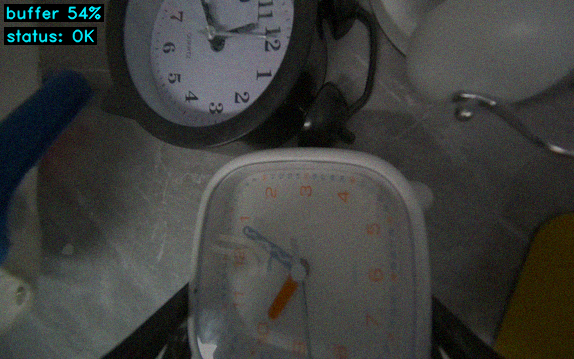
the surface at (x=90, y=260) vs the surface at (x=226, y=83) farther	the surface at (x=90, y=260)
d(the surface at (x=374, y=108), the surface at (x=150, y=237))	17.0 cm
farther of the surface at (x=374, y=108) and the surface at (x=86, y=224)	the surface at (x=86, y=224)
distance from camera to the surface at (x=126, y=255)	15.0 cm
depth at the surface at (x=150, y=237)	14.5 cm
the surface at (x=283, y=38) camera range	9.2 cm
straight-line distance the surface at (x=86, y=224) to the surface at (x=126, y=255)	4.3 cm
